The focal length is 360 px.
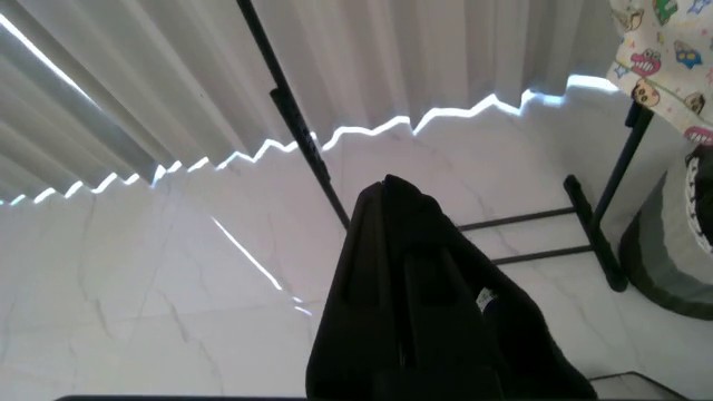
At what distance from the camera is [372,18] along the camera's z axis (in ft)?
3.803

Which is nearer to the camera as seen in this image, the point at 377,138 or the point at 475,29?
the point at 475,29

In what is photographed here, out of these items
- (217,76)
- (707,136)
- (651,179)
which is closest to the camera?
(707,136)

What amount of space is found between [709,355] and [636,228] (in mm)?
334

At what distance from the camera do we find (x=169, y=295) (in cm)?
136.6

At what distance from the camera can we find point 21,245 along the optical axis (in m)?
1.714

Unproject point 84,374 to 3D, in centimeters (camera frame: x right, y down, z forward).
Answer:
(-95.9, 61.4, 127.3)

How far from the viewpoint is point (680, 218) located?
0.672 metres

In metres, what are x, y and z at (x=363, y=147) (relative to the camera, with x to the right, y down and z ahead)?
(0.044, -0.233, 1.534)

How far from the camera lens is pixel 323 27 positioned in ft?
3.864

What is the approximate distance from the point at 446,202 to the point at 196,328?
987 mm

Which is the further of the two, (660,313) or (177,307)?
(177,307)

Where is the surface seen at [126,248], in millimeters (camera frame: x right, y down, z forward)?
(-976, 199, 1543)

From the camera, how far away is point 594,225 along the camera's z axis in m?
1.053

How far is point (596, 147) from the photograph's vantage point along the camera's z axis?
4.128 feet

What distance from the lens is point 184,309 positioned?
4.321 feet

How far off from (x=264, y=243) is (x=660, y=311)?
1243 mm

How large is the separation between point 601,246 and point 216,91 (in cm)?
140.3

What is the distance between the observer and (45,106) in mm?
1413

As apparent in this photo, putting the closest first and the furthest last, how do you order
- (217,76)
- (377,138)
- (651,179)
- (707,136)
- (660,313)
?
(707,136)
(660,313)
(651,179)
(217,76)
(377,138)

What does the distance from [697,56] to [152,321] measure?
163.5 centimetres

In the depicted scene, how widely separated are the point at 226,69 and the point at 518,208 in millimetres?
1132

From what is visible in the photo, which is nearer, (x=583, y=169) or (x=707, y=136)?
(x=707, y=136)
